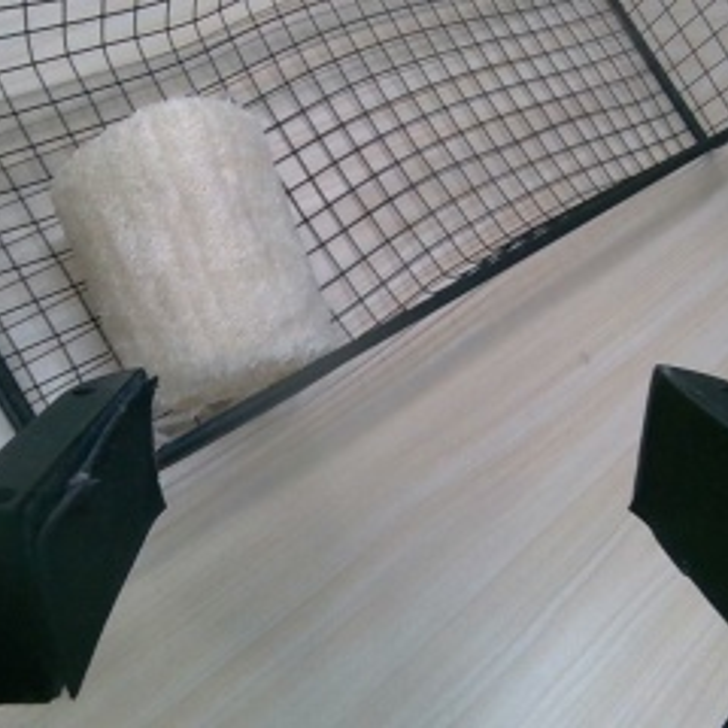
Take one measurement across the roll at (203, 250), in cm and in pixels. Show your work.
Physical size ≈ 6.4 cm
Edges: (91, 309), (289, 205)
Size in the image = √((289 - 91)² + (309 - 205)²) = 224 px
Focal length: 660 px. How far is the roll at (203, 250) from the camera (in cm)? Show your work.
Depth = focal length × physical size / size in the image = 660 × 6.4 / 224 = 18.9 cm
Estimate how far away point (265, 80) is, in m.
0.269
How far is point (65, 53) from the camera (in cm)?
23.8
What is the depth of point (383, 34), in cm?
29.9
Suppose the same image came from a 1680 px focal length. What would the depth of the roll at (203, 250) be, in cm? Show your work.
Depth = focal length × physical size / size in the image = 1680 × 6.4 / 224 = 48.0 cm
